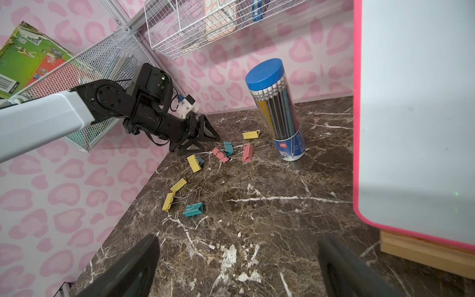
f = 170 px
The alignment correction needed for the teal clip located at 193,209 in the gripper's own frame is 110 millimetres to the left and 232 millimetres down.
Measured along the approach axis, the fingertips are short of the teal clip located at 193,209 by 252 millimetres.
